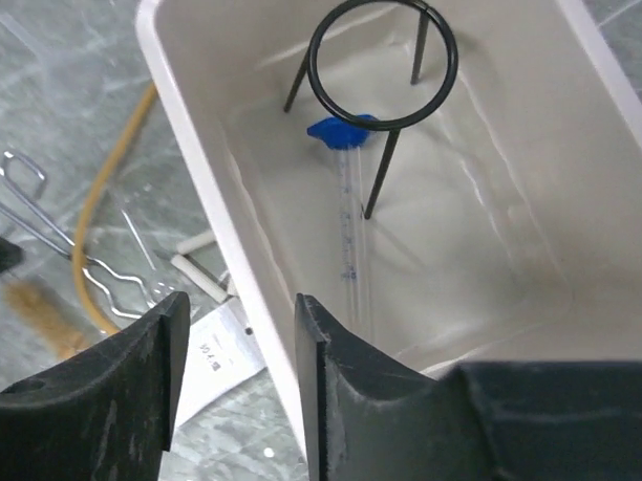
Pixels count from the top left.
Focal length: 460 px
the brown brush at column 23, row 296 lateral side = left
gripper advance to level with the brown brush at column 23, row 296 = 0.132 metres
